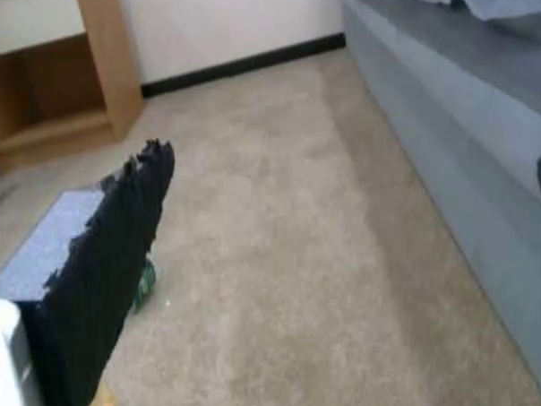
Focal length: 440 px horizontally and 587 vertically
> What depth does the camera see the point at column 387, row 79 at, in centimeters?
Around 98.4 cm
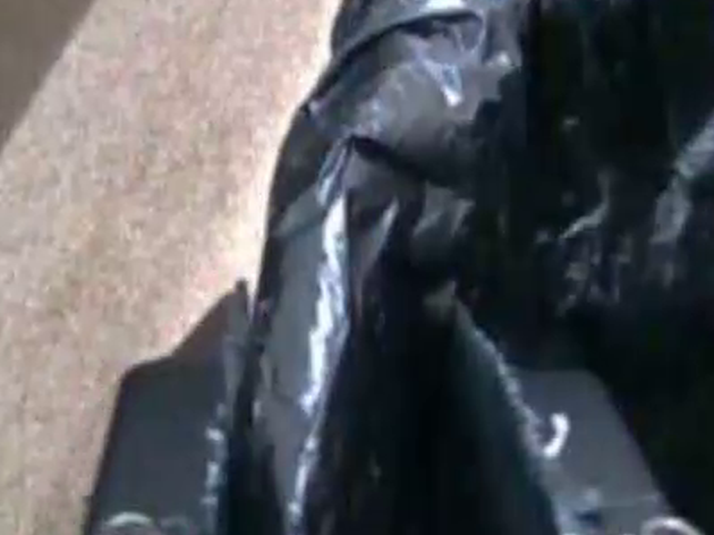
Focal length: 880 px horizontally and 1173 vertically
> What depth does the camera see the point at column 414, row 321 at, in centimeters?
Around 12.5 cm
